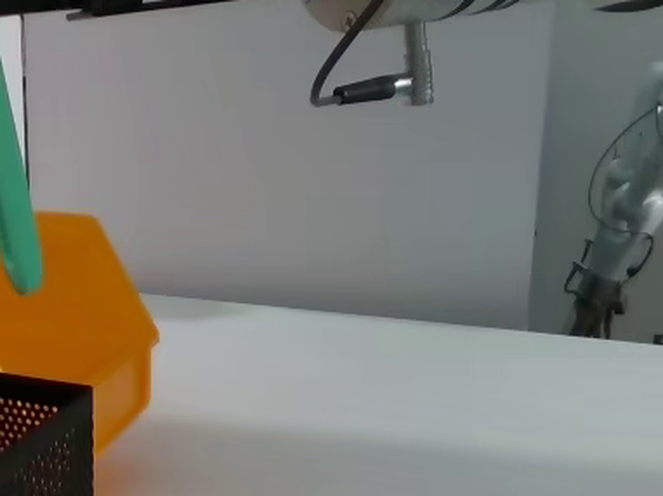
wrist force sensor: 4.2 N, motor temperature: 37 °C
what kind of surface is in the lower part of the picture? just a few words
a plain white tabletop
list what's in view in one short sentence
there's an orange plastic bin, a black mesh container, a green finger-like piece, a white table, pale walls, and some metal robot-like equipment with cables.
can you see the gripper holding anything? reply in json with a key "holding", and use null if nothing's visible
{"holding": null}
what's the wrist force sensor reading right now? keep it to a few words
4.2 N
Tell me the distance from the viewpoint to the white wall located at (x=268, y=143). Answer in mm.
Depth: 815 mm.
